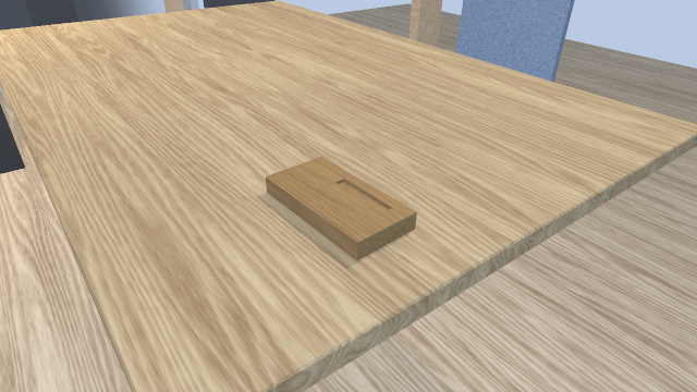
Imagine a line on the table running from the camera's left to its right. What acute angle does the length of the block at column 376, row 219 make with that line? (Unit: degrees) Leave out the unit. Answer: 49
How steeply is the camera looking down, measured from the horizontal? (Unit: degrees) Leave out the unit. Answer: 32
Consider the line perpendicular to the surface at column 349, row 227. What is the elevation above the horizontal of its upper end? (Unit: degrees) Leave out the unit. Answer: 89
